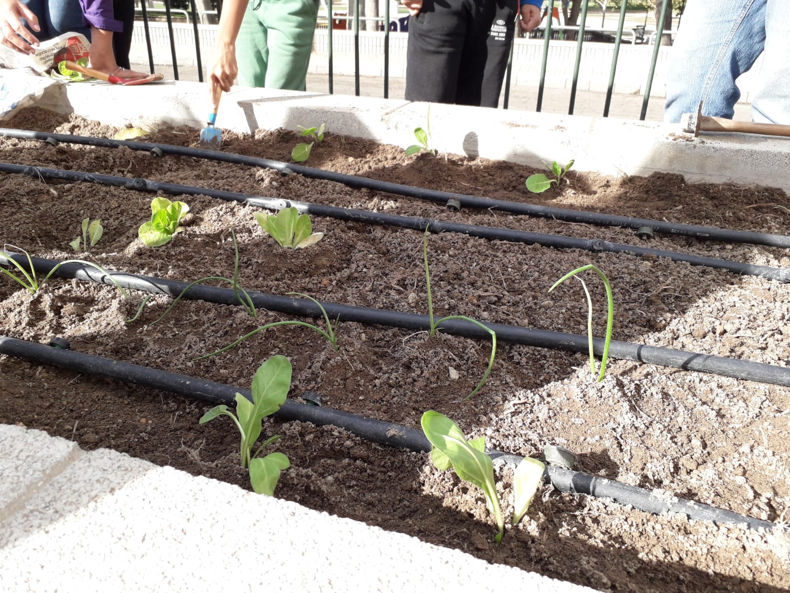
Q1. Which is farther from the spot the photo was taken from, the small green shoot @ 454,316 or the red-handled garden tool @ 112,77?
A1. The red-handled garden tool

